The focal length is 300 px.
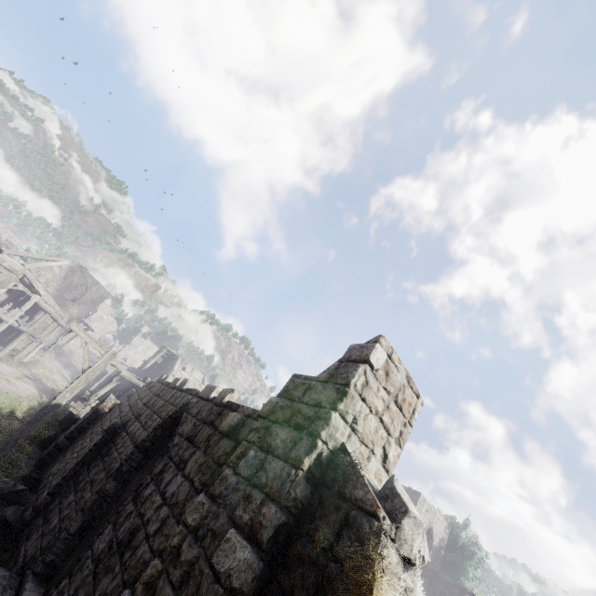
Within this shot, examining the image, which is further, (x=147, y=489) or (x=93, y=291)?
(x=93, y=291)

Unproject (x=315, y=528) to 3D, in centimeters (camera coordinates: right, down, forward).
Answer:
(16, 209, 271)

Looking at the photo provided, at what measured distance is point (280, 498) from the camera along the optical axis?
2.91 m

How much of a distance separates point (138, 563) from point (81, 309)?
46.9m

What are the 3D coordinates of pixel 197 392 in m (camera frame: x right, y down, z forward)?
(-2.53, 2.39, 7.52)

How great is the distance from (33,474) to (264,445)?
13.5 metres

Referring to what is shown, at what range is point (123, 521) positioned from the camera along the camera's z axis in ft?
16.7

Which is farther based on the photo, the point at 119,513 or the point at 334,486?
the point at 119,513

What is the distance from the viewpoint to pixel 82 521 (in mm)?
6520

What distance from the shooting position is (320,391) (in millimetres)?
3846

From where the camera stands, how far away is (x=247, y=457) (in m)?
3.71

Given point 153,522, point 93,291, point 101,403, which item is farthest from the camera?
point 93,291

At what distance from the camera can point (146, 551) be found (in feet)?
13.3

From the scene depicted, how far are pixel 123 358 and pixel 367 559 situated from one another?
73559 millimetres

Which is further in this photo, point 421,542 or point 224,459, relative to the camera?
point 224,459

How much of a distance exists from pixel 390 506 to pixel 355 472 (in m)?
0.42

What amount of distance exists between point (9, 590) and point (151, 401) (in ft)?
15.1

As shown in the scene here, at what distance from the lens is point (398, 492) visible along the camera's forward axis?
275 centimetres

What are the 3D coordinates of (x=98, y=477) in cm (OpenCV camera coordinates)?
(-512, 459, 764)

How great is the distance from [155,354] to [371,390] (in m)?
44.3

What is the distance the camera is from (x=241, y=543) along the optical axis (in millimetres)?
2682

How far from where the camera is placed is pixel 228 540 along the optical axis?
2799mm

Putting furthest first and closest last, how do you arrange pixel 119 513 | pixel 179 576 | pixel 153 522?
pixel 119 513 > pixel 153 522 > pixel 179 576
